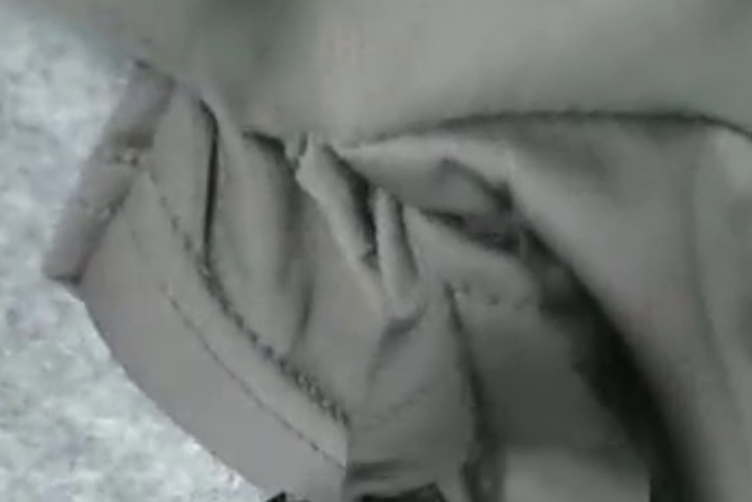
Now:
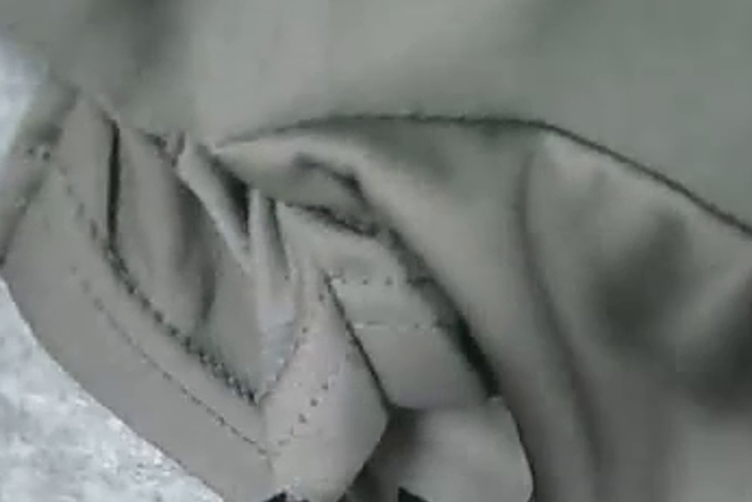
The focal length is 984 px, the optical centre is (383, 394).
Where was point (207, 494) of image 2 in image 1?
out of view
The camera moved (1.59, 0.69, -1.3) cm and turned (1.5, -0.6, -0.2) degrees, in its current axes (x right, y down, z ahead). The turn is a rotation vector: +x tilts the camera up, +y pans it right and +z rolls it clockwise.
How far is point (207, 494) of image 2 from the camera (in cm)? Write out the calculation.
Match in image 1: out of view, so can't triangulate
Depth ≈ 16.5 cm
